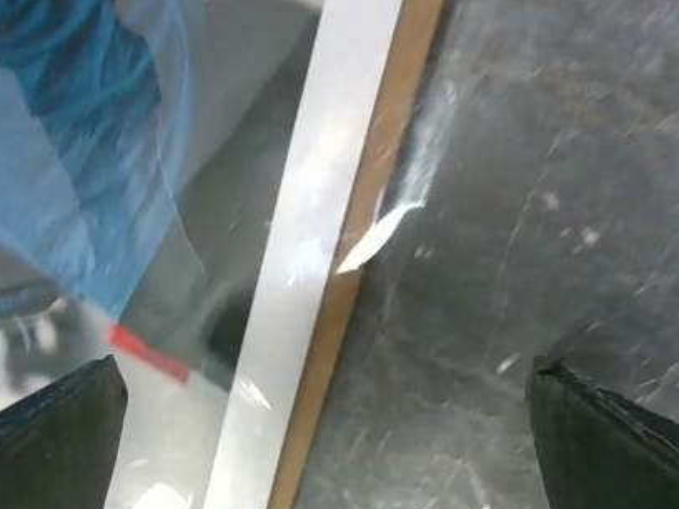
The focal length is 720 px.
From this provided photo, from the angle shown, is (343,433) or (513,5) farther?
(343,433)

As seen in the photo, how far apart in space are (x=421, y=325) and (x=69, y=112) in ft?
0.324

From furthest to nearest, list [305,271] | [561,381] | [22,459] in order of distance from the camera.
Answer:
[305,271] → [561,381] → [22,459]

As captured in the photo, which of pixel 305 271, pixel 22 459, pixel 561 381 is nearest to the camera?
pixel 22 459

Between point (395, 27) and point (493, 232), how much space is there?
1.84 inches

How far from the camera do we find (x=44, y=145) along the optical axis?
178 millimetres

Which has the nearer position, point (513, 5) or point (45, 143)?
point (513, 5)

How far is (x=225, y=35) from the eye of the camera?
0.161 meters

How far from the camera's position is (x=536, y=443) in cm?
14.4

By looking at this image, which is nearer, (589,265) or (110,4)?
(589,265)

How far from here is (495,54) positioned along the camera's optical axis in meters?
0.145

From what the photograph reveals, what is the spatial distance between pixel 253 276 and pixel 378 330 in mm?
31

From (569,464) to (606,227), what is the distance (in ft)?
0.162

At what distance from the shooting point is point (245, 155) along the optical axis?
163 mm

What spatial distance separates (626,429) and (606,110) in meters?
0.068

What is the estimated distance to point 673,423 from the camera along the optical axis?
104mm

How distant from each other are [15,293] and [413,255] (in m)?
0.107

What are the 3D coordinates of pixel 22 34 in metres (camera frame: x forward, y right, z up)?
(0.175, -0.077, 0.053)

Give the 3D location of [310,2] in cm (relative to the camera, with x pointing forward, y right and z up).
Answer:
(15.4, -0.6, 5.3)

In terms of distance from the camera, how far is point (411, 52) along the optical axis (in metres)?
0.150

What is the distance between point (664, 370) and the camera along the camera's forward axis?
5.74 inches

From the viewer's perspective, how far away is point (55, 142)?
0.177m

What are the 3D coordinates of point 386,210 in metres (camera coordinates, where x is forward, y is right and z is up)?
(0.156, 0.010, 0.009)
